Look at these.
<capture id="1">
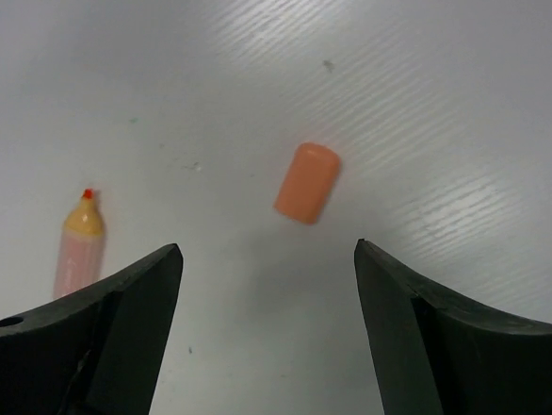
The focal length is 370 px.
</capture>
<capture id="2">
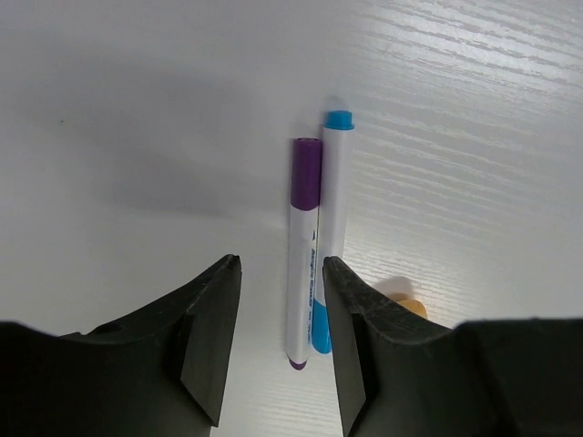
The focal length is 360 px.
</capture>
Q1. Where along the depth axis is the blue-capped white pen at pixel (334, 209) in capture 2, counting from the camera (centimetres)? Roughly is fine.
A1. 16

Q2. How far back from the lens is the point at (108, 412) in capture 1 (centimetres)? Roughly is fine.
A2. 9

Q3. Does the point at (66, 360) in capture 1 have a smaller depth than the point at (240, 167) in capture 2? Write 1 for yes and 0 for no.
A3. 1

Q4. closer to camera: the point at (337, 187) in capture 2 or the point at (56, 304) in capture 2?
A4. point at (337, 187) in capture 2

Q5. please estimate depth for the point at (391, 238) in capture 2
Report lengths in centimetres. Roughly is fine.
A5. 17

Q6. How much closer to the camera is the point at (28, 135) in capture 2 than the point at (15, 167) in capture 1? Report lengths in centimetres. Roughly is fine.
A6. 8

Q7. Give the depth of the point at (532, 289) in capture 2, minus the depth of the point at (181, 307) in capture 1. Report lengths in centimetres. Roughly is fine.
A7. -6

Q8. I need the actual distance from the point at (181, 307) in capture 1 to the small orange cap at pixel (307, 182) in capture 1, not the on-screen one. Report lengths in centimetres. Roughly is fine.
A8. 12

